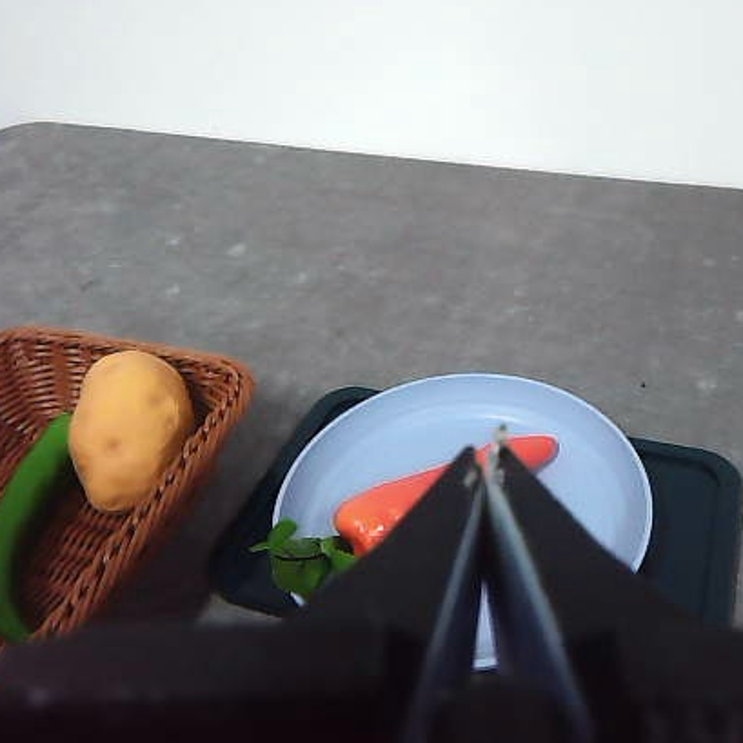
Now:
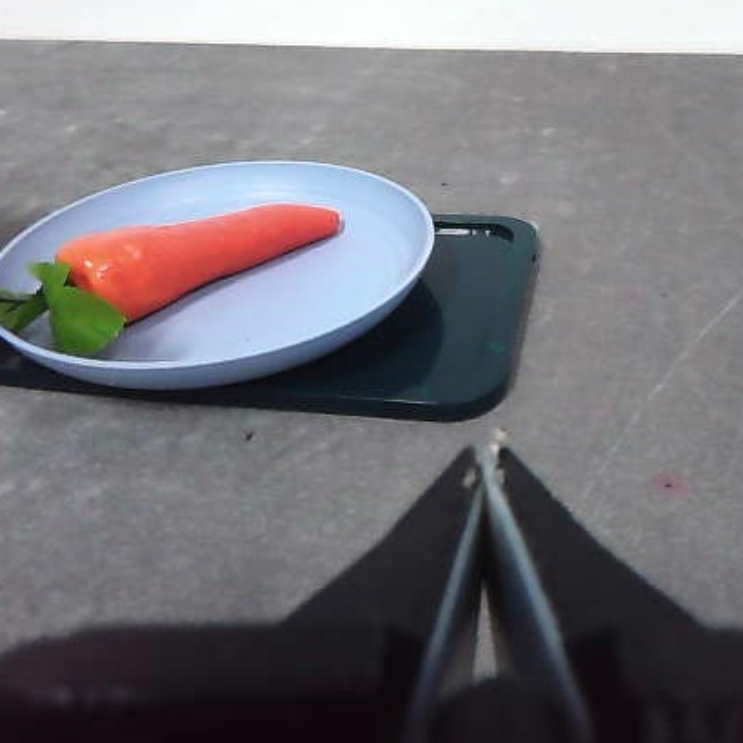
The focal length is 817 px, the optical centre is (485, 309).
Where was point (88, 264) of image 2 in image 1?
[361, 529]
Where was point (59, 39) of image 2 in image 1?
[275, 143]
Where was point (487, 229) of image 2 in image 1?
[692, 466]
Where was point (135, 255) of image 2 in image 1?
[396, 517]
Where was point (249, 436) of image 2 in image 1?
hidden
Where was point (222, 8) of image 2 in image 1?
[425, 128]
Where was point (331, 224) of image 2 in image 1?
[550, 451]
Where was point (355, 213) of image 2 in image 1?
[568, 438]
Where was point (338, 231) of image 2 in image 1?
[556, 456]
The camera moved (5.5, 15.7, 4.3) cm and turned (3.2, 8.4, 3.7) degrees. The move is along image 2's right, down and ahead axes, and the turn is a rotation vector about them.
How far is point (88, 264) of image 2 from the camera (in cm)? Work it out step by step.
In image 1: (361, 529)
Lens distortion: small
With the camera's turn undone = (361, 529) rotated by (-3.2, -8.4, -3.7) degrees = (248, 599)
Shift in y = 599 - 264 = 335 px
Pixels from centre = 599 - 309 = 290 px
Depth = (focal length × move down - pixels from centre × move ahead) / shift = (817 × 15.7 - 290 × 4.3) / 335 = (12826.9 - 1247) / 335 = 11579.9 / 335 = 34.6 cm
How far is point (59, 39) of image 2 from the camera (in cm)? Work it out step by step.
In image 1: (275, 143)
Lens distortion: small
With the camera's turn undone = (275, 143) rotated by (-3.2, -8.4, -3.7) degrees = (135, 201)
Shift in y = 201 - 39 = 162 px
Pixels from centre = 201 - 309 = -108 px
Depth = (focal length × move down - pixels from centre × move ahead) / shift = (817 × 15.7 - (-108) × 4.3) / 162 = (12826.9 - (-464.4)) / 162 = 13291.3 / 162 = 82.0 cm
